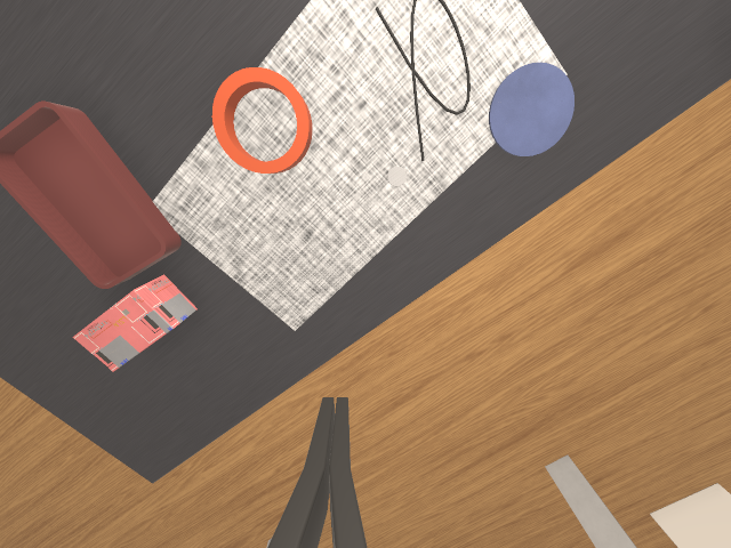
**The point at (569, 17) and the coaster seen at (531, 109), which one is more close to the robot fingers?**
The coaster seen at (531, 109).

**Ignoring left-right and up-down, how far ahead of the fingers along the gripper's pointing direction is the roll of tape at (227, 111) (centimetres)?**
26.0 centimetres.

**Report the horizontal and vertical correction that brings the gripper in line with the roll of tape. [centimetres]**
Left 13.2 centimetres; up 15.7 centimetres.

**What left-right shift would put the TCP in line with the box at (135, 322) (centimetres)?**
Left 25.8 centimetres.

**Say which of the tray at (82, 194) and the coin seen at (396, 176) is closer to the gripper's fingertips.**
The coin.

**Please report the distance between the fingertips and the point at (456, 54). [centimetres]**
36.9 centimetres.

**the point at (198, 16) less than 19 centimetres from the end effector fingertips
Yes or no?**
No.

